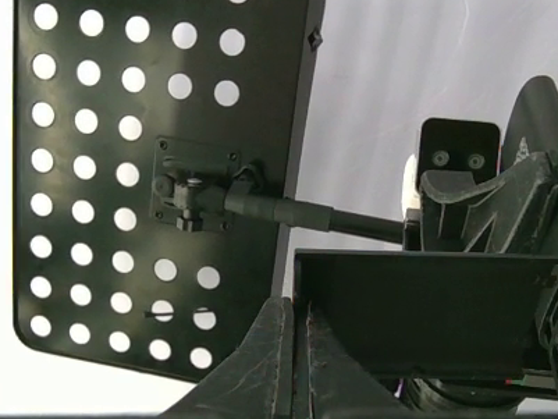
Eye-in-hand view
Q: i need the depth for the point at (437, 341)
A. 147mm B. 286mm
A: A
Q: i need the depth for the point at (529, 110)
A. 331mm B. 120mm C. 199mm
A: C
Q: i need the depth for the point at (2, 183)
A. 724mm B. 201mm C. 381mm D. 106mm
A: A
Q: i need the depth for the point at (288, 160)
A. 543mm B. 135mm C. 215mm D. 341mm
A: A
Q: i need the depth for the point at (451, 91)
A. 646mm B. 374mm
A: A
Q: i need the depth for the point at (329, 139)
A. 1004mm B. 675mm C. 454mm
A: B
